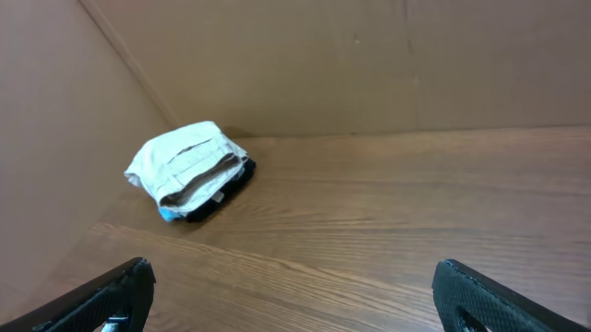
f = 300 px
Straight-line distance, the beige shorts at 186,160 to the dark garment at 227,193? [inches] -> 5.1
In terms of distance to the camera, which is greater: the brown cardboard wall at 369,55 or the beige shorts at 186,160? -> beige shorts
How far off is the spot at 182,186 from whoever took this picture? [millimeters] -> 678
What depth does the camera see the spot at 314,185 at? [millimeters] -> 704
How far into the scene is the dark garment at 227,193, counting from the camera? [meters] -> 0.777
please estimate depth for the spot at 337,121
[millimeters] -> 782
